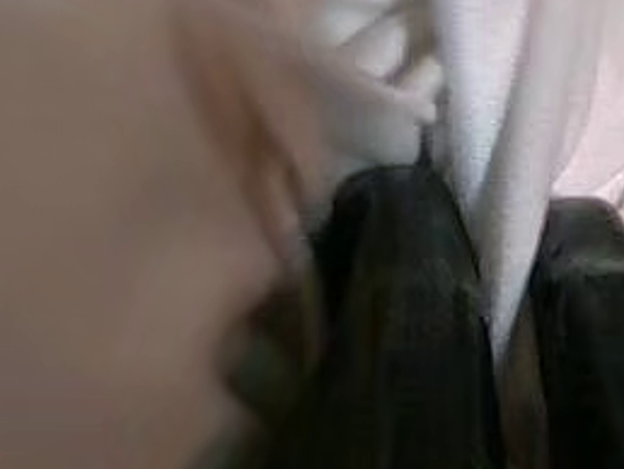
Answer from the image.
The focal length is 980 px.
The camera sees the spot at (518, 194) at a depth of 8.2cm.
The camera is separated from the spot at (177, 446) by 7.2cm.
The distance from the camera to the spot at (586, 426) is 6.4cm.
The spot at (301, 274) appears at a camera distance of 8.1cm.
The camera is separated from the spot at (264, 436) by 7.2cm.
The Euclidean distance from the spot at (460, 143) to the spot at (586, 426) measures 3.0cm.
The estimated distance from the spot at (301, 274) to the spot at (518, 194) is 2.0cm.
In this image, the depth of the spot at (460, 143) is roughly 8.6cm.
